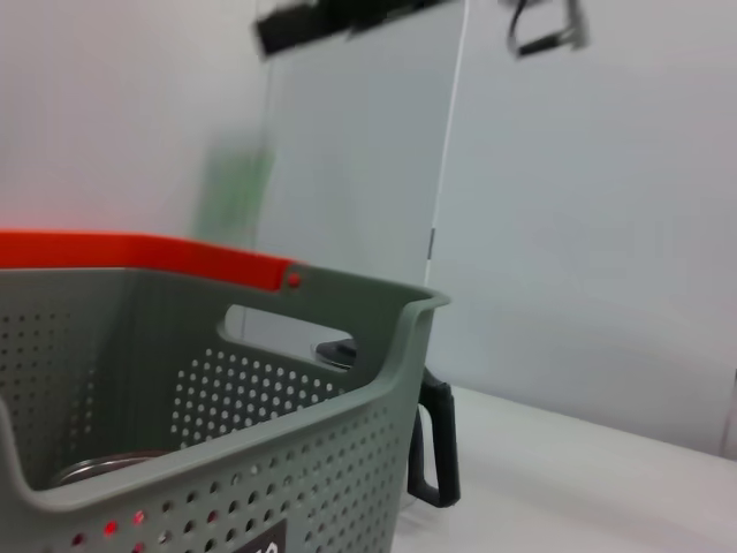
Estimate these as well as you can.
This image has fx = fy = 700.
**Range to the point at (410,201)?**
0.883 m

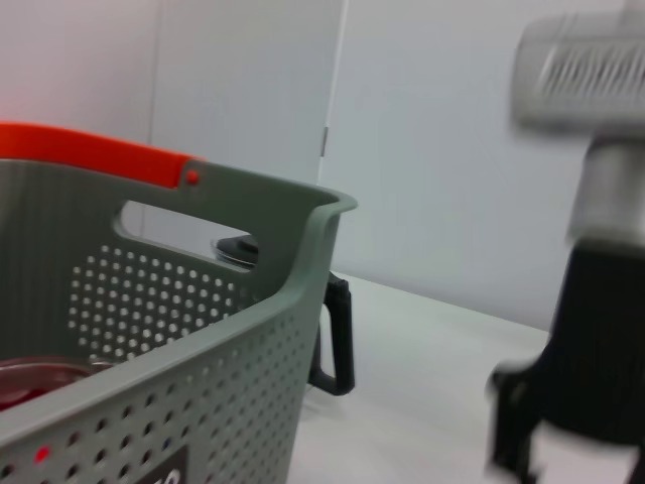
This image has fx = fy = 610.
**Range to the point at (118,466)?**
0.190 m

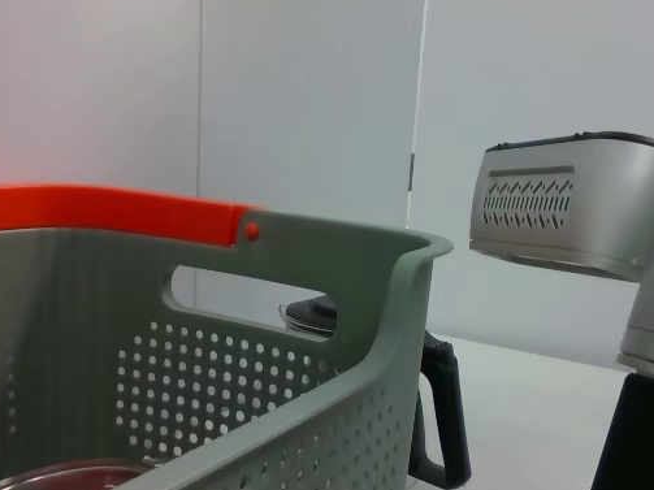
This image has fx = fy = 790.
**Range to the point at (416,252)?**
0.309 m

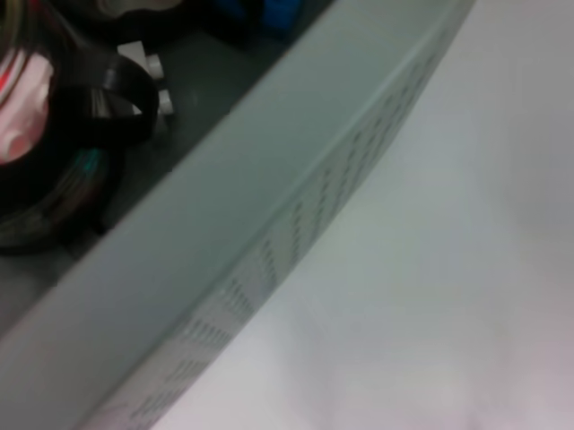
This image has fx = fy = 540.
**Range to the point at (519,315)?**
0.208 m

